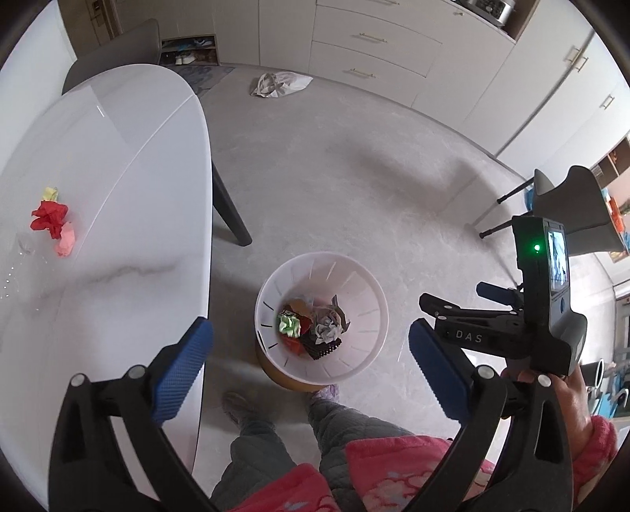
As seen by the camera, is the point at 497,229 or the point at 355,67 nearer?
the point at 497,229

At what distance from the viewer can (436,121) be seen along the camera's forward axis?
1.42 metres

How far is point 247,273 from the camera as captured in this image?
0.97 metres

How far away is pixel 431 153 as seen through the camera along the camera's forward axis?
131.8 cm

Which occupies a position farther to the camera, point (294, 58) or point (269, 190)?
point (294, 58)

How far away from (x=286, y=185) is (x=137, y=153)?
90.0 cm

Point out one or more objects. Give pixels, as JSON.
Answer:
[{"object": "red patterned sleeve", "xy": [595, 445]}]

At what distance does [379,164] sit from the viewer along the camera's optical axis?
1.23 metres

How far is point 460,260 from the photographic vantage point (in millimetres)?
1096

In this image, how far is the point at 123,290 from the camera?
0.20 metres

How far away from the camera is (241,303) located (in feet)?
3.06

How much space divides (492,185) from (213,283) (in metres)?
1.85

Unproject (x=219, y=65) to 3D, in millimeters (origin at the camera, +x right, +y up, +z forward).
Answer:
(-780, 1625, 1474)

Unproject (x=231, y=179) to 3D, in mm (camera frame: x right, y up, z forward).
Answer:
(-392, 382, 1109)

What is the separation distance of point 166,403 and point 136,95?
1.726ft

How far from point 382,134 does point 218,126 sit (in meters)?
0.99

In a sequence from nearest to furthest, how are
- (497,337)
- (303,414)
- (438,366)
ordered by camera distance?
(438,366), (497,337), (303,414)

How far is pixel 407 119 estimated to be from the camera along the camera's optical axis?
1401mm
